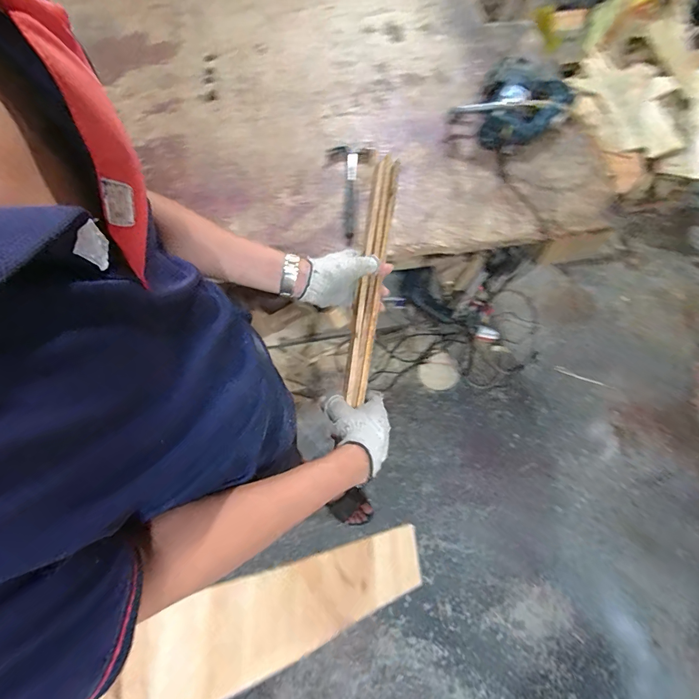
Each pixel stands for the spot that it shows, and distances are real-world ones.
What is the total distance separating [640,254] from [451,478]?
1201mm

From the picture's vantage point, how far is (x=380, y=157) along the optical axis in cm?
84.4

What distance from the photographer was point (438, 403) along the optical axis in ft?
4.600

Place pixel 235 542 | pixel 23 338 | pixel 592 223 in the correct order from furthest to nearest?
1. pixel 592 223
2. pixel 235 542
3. pixel 23 338

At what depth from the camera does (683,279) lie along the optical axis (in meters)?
1.523

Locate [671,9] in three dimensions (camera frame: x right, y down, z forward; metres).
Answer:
(1.189, -1.255, 1.420)

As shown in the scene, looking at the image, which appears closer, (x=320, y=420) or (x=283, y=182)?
(x=283, y=182)

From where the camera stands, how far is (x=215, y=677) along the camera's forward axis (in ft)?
1.198

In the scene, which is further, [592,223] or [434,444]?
[434,444]

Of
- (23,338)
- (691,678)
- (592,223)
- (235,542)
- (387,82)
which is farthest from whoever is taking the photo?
(691,678)

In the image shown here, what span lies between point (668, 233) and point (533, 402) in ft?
3.157

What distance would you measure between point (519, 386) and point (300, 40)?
4.125 feet

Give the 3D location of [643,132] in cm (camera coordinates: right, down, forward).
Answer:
(108.4, -79.7, 141.7)

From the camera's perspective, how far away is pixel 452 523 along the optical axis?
1265 mm

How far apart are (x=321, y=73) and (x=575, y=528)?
1504mm

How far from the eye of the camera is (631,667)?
44.18 inches

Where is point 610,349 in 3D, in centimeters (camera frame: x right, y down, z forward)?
(99.7, -0.1, 146.9)

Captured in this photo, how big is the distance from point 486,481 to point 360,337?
3.245ft

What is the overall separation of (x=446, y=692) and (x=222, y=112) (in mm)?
1652

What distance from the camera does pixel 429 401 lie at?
1402 mm

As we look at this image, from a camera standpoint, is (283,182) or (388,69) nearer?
(283,182)

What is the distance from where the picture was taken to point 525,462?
4.343 feet

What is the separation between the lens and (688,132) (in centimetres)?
138.8
